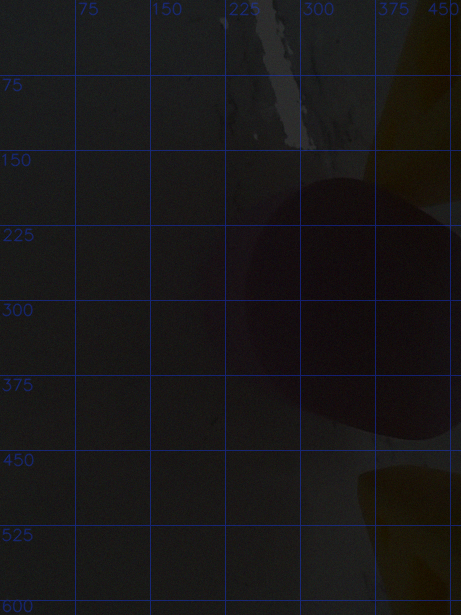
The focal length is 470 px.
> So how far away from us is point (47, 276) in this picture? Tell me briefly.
The image puts point (47, 276) at a depth of 8.2 centimeters.
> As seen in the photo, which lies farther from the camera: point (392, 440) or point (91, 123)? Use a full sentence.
Measured from the camera, the farther of point (392, 440) and point (91, 123) is point (392, 440).
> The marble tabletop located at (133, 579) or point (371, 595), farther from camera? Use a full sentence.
Between the marble tabletop located at (133, 579) and point (371, 595), the one lying at greater depth is point (371, 595).
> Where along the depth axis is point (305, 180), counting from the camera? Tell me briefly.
From the lens, point (305, 180) is about 10.3 centimeters away.
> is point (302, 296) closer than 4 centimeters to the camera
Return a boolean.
False
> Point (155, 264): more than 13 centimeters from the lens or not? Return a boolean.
False
